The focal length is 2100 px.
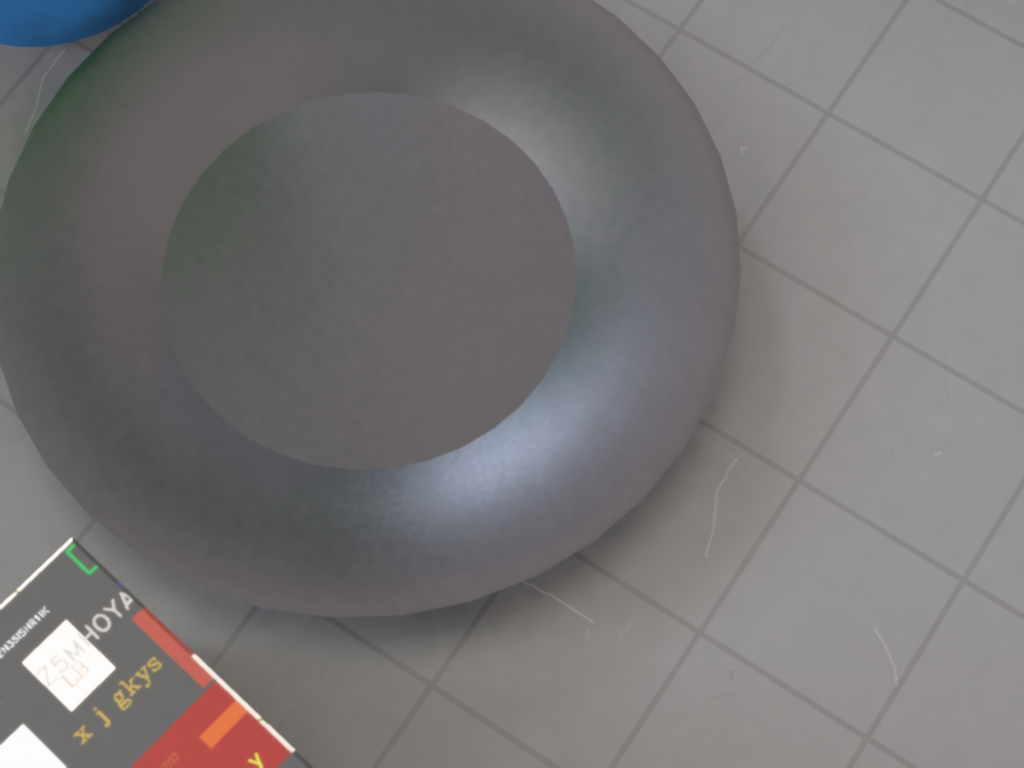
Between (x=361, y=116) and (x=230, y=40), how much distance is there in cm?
3.6

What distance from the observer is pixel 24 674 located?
1.252 ft

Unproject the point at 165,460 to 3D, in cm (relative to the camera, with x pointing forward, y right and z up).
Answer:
(46.7, -7.7, -1.7)

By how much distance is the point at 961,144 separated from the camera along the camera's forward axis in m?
0.507

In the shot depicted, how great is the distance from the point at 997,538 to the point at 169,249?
20.2 cm

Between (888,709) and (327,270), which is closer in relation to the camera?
(888,709)

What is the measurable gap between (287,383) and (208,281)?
1.27 inches

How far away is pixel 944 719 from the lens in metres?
0.455

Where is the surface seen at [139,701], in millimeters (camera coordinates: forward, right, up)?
(380, -67, -57)

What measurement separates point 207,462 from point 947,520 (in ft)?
0.545

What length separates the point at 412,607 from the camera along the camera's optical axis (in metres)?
0.450

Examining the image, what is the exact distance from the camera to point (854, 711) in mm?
456

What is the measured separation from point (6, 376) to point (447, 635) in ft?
0.376

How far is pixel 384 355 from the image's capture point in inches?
19.04

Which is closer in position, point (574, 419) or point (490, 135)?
point (574, 419)

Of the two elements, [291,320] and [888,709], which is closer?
[888,709]

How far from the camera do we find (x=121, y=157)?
0.496 metres

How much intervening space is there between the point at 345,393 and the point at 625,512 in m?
0.071

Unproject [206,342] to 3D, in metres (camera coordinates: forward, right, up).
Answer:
(0.485, -0.070, 0.010)

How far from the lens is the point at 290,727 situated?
0.456m

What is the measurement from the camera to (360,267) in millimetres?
492
